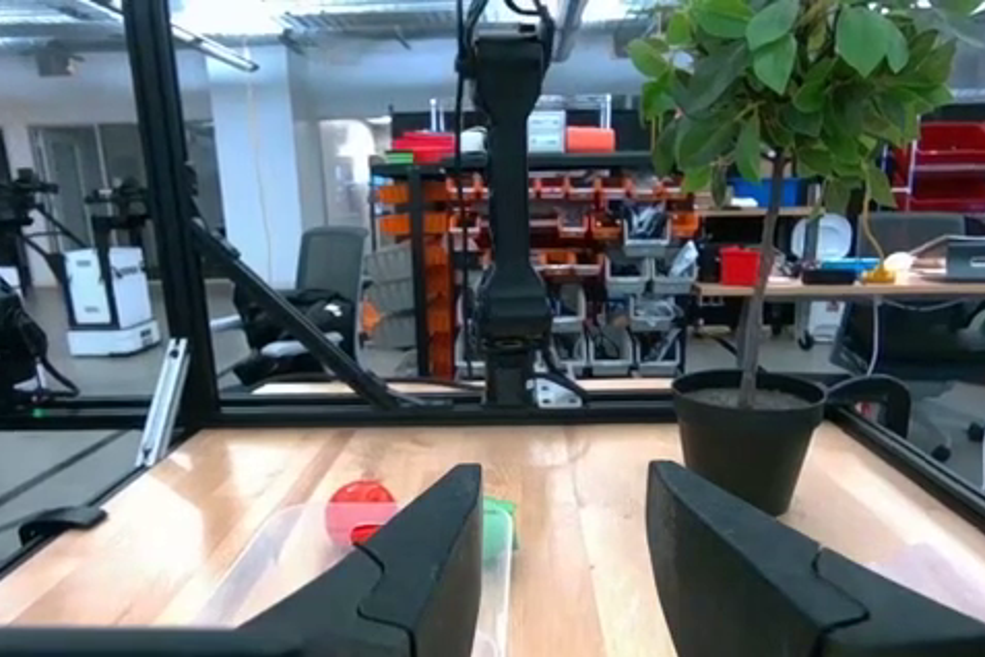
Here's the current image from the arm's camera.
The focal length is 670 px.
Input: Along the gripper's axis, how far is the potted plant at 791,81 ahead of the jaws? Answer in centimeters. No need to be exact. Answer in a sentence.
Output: Along where the gripper points, the separation between its tips and the potted plant at 791,81 is 32 centimeters.
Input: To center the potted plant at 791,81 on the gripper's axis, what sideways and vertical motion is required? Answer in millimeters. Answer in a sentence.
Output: The sideways and vertical offset from the gripper's axis to the potted plant at 791,81 is 159 millimeters right and 79 millimeters up.
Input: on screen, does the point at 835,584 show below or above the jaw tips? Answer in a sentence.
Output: In the image, the point at 835,584 is below the jaw tips.
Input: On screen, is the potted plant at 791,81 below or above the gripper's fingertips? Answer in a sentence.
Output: In the shot, the potted plant at 791,81 is above the gripper's fingertips.
